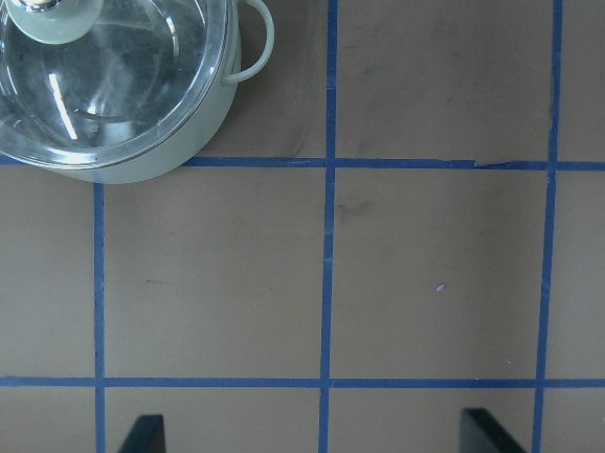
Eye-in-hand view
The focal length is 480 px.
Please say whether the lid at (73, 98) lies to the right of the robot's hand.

no

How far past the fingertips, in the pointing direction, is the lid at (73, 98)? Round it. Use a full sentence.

The remaining forward travel before the fingers are even with the lid at (73, 98) is 0.28 m.

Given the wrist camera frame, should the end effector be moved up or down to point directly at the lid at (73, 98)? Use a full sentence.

Going by the hand-eye camera, the hand must shift toward the lid at (73, 98) up.

